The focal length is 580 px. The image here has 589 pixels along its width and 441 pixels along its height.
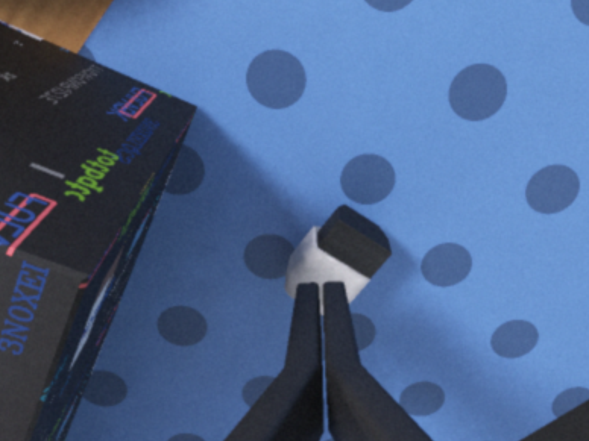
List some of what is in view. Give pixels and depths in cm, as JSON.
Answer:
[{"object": "plug", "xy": [339, 253], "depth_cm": 16.9}]

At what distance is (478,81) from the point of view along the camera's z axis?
0.528 feet

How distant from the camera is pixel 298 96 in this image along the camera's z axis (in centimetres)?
16.4

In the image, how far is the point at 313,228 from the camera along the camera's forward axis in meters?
0.179

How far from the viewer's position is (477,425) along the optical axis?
221 millimetres

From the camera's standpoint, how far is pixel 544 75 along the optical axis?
15.9 centimetres

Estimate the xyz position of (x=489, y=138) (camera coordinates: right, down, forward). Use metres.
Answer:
(0.058, -0.024, 0.169)

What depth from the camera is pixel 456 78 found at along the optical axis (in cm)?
16.1

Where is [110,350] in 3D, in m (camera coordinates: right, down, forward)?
(-0.063, 0.045, 0.207)

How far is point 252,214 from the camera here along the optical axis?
182 millimetres

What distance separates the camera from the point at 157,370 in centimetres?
21.1

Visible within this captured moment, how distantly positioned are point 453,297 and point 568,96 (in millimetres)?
75
